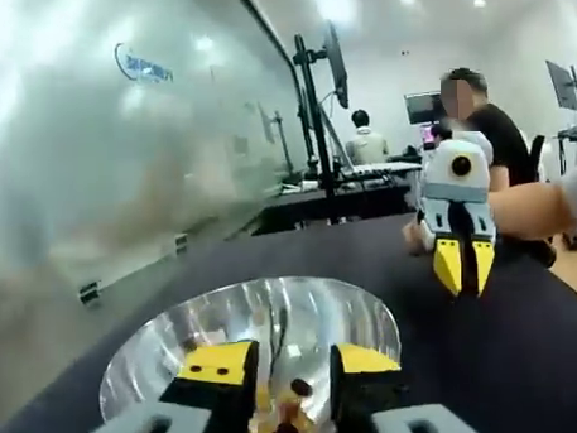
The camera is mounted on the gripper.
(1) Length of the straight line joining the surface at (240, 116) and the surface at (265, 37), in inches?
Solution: 54.0
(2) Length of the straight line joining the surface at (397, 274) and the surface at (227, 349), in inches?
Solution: 14.3
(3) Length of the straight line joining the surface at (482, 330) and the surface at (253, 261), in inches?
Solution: 19.2
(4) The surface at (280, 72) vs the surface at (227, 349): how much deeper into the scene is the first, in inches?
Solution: 95.0
